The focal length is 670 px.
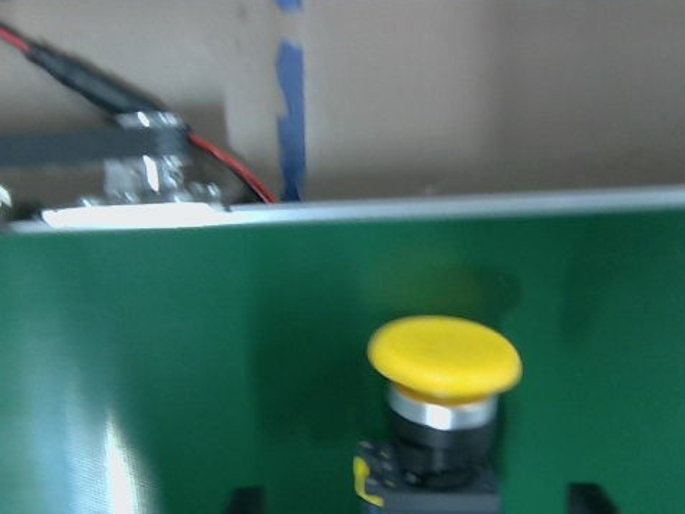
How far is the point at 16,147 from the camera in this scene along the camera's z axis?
19.3cm

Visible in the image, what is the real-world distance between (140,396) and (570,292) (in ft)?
0.411

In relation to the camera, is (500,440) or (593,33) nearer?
(500,440)

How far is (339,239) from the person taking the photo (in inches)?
7.12

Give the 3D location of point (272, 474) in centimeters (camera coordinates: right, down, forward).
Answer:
(-2.1, 6.4, 19.5)

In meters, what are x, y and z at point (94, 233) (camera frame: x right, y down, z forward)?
(-0.066, -0.006, 0.178)

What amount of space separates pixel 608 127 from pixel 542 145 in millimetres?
26

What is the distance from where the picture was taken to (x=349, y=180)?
252 mm

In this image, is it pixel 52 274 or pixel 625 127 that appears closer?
pixel 52 274

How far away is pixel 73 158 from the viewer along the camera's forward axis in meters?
0.198

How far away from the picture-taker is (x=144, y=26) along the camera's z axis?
23.7 centimetres

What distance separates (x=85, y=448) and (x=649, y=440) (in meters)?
0.167

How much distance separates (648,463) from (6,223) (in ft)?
0.648

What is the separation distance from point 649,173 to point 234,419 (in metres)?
0.182

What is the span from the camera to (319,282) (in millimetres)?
183

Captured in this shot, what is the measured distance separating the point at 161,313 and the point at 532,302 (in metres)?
0.103

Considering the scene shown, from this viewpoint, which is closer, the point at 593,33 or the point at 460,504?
the point at 460,504

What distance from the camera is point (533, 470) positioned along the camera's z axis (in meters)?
0.199

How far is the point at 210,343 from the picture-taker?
0.185 m

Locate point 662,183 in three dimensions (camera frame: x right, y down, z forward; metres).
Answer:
(0.125, -0.029, 0.257)

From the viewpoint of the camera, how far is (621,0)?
0.794 ft
